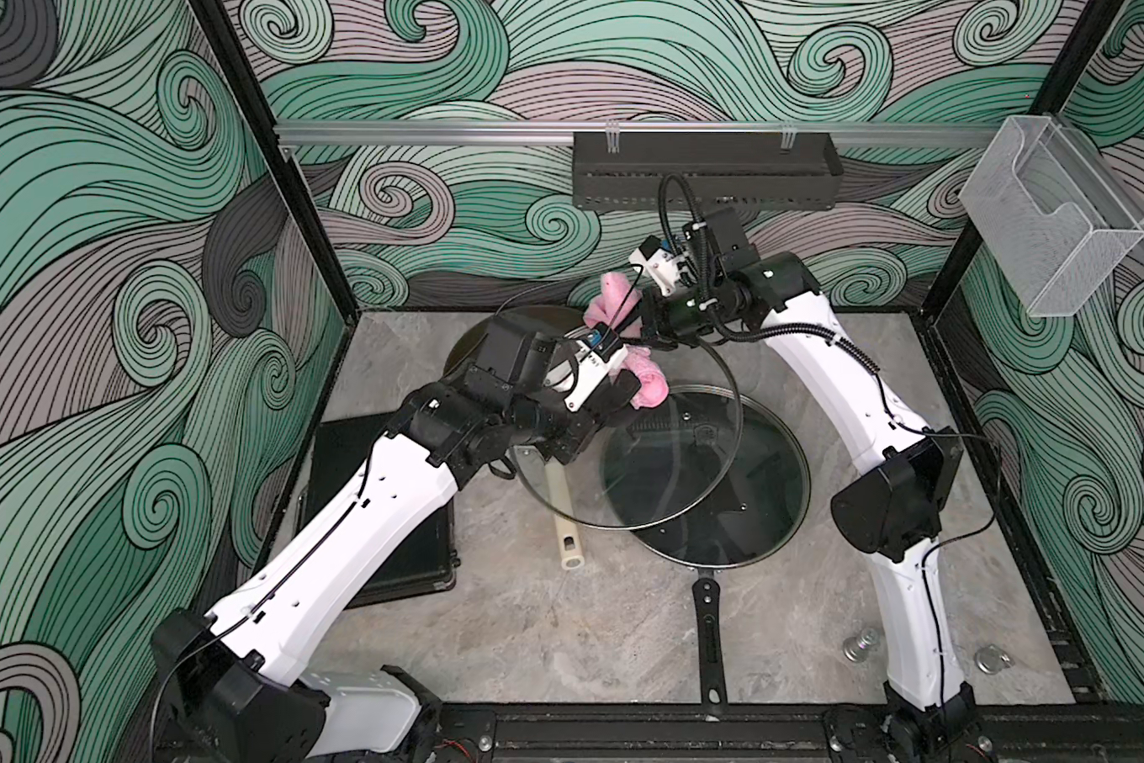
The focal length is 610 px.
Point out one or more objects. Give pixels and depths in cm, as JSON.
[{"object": "small metal knob", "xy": [855, 649], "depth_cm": 80.4}]
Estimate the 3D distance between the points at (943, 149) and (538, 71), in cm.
67.1
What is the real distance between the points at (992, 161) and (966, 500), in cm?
53.1
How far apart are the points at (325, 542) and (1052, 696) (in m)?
0.90
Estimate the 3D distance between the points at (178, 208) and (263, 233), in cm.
19.4
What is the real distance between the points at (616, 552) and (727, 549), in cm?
17.6
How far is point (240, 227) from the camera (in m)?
0.93
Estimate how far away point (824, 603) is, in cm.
86.3
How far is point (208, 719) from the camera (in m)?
0.39
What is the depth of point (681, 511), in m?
0.71
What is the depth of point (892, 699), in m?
0.68
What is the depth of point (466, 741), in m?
0.74
